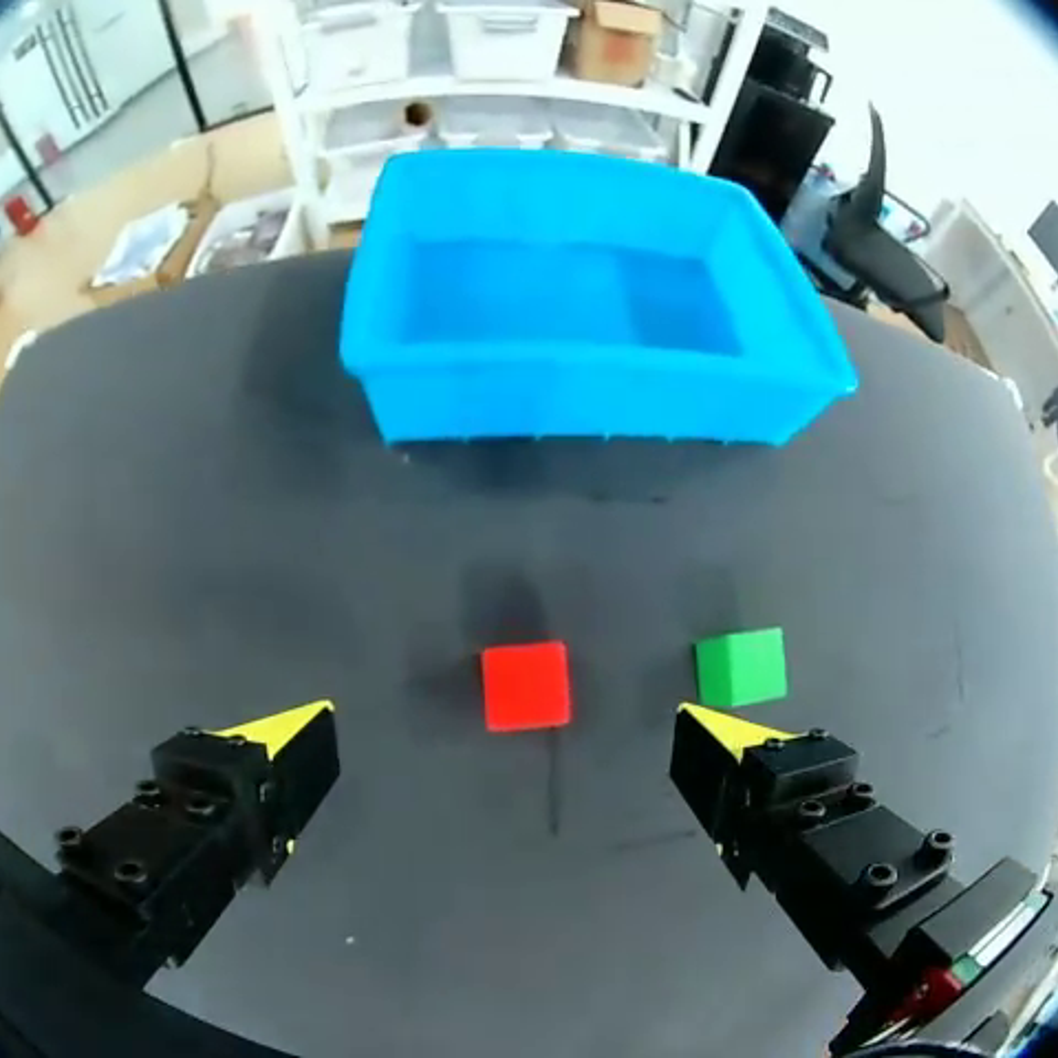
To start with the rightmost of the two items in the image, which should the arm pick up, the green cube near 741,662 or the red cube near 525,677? the green cube
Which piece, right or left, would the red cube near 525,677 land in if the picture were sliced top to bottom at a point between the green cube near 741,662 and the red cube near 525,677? left
